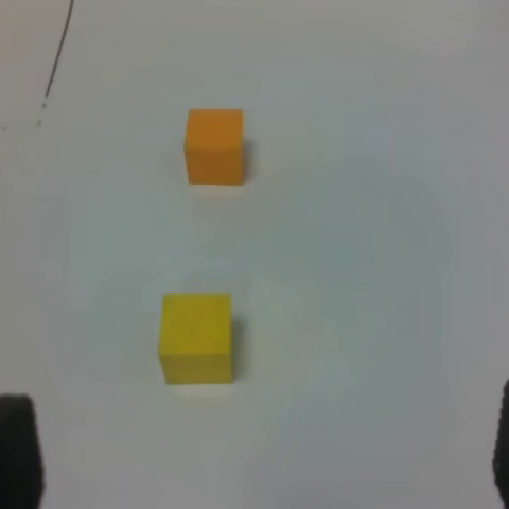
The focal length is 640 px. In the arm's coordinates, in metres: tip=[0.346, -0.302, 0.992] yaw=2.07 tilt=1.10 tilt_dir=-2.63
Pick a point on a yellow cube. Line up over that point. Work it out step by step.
Yellow cube: at (197, 336)
Spot straight below the gripper: below the picture
Gap right in the picture ≈ -0.021 m
Gap up in the picture ≈ 0.139 m
Picture right, in the arm's axes = (cos(yaw), sin(yaw)) = (cos(2.07), sin(2.07)) = (-0.479, 0.878)
Picture up, in the arm's axes = (-sin(yaw), cos(yaw)) = (-0.878, -0.479)
Move = gap right × picture right + gap up × picture up = -0.021 × (-0.479, 0.878) + 0.139 × (-0.878, -0.479) = (-0.112, -0.085) m
Target = tip + move = (0.346, -0.302) + (-0.112, -0.085) = (0.234, -0.387) m
Length of the move = √((-0.112)² + (-0.085)²) = 0.141 m
Lined up before the move (within 0.02 m)? 0.141 ≥ 0.02, so no
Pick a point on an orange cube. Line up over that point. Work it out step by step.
Orange cube: at (214, 145)
Spot straight below the gripper: below the picture
Gap right in the picture ≈ -0.013 m
Gap up in the picture ≈ 0.281 m
Picture right, in the arm's axes = (cos(yaw), sin(yaw)) = (cos(2.07), sin(2.07)) = (-0.479, 0.878)
Picture up, in the arm's axes = (-sin(yaw), cos(yaw)) = (-0.878, -0.479)
Move = gap right × picture right + gap up × picture up = -0.013 × (-0.479, 0.878) + 0.281 × (-0.878, -0.479) = (-0.240, -0.146) m
Target = tip + move = (0.346, -0.302) + (-0.240, -0.146) = (0.106, -0.448) m
Length of the move = √((-0.240)² + (-0.146)²) = 0.281 m
Lined up before the move (within 0.02 m)? 0.281 ≥ 0.02, so no
